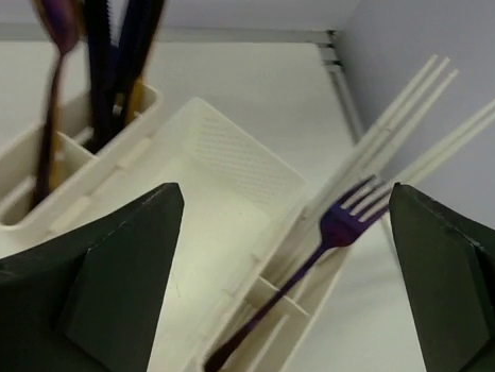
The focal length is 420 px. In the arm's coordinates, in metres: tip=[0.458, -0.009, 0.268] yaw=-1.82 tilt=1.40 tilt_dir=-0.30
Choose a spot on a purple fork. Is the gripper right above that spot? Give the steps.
Purple fork: pixel (352, 215)
Going straight down, the gripper lands at: (193, 304)
Error right in the picture ≈ 0.067 m
Error up in the picture ≈ 0.027 m
Picture right, in the arm's axes = (cos(yaw), sin(yaw)) = (cos(-1.82), sin(-1.82)) = (-0.247, -0.969)
Picture up, in the arm's axes = (-sin(yaw), cos(yaw)) = (0.969, -0.247)
Move = error right × picture right + error up × picture up = 0.067 × (-0.247, -0.969) + 0.027 × (0.969, -0.247) = (0.010, -0.072) m
Target = tip + move = (0.458, -0.009) + (0.010, -0.072) = (0.468, -0.081) m
Distance to move = √(0.010² + (-0.072)²) = 0.073 m
Lined up (within 0.02 m)? 0.073 ≥ 0.02, so no
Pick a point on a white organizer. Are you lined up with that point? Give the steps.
White organizer: pixel (242, 241)
Going straight down, the gripper lands at: (193, 304)
Error right in the picture ≈ 0.040 m
Error up in the picture ≈ 0.060 m
Picture right, in the arm's axes = (cos(yaw), sin(yaw)) = (cos(-1.82), sin(-1.82)) = (-0.247, -0.969)
Picture up, in the arm's axes = (-sin(yaw), cos(yaw)) = (0.969, -0.247)
Move = error right × picture right + error up × picture up = 0.040 × (-0.247, -0.969) + 0.060 × (0.969, -0.247) = (0.048, -0.054) m
Target = tip + move = (0.458, -0.009) + (0.048, -0.054) = (0.506, -0.063) m
Distance to move = √(0.048² + (-0.054)²) = 0.072 m
Lined up (within 0.02 m)? 0.072 ≥ 0.02, so no
